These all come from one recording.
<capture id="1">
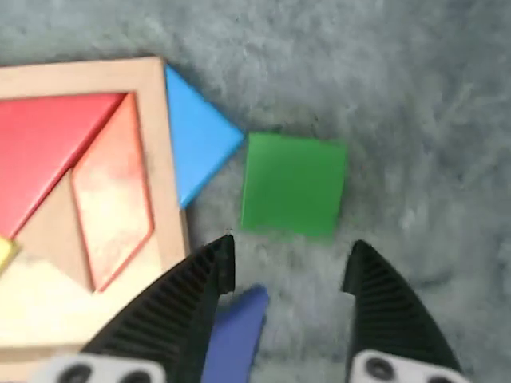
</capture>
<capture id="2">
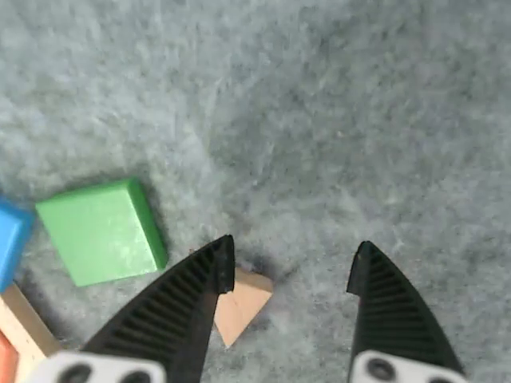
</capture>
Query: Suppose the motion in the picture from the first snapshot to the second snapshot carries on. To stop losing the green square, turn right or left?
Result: Left.
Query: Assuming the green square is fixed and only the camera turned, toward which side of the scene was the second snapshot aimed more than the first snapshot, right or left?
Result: Right.
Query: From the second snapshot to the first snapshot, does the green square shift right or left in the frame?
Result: Right.
